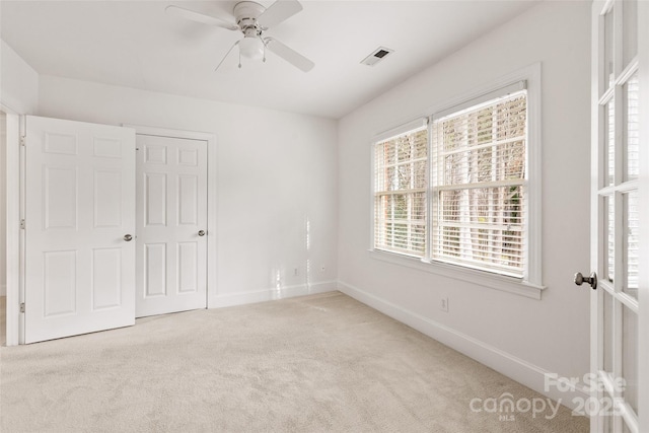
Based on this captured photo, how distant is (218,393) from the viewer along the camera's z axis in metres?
2.09

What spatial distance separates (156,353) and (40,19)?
268 cm

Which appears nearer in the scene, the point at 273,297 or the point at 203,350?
the point at 203,350

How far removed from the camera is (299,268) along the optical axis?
4.47 metres

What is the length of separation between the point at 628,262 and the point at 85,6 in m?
3.26

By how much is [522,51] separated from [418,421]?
99.6 inches

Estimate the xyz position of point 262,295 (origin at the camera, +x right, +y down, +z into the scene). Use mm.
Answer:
(-832, 1055, 4207)

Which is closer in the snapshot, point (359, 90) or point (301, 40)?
point (301, 40)

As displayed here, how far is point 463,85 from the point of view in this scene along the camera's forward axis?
266 centimetres

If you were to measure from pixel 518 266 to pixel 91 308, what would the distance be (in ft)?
12.6

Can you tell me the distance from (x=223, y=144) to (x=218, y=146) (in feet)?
0.23

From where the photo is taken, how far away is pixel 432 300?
300 centimetres

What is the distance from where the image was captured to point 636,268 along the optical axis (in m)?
1.02

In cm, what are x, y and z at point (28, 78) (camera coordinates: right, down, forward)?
(-277, -129, 295)

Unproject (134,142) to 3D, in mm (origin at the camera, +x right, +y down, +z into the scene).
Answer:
(-1997, -777, 3312)

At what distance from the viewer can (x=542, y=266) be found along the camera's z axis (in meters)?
2.11

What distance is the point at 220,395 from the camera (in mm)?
2070

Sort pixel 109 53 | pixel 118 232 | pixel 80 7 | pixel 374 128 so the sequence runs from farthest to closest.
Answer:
pixel 374 128, pixel 118 232, pixel 109 53, pixel 80 7

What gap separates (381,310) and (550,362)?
185cm

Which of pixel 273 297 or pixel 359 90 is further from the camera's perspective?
pixel 273 297

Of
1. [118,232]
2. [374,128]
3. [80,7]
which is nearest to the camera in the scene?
[80,7]

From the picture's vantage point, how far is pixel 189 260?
3.79 metres

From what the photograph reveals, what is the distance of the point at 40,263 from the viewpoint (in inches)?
114
